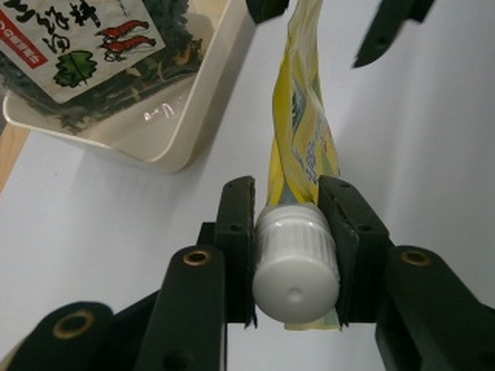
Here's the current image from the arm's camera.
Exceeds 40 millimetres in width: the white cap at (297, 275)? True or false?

false

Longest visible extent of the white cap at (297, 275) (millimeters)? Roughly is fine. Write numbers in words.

thirty-one millimetres

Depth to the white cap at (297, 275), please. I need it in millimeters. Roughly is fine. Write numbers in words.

eighty millimetres

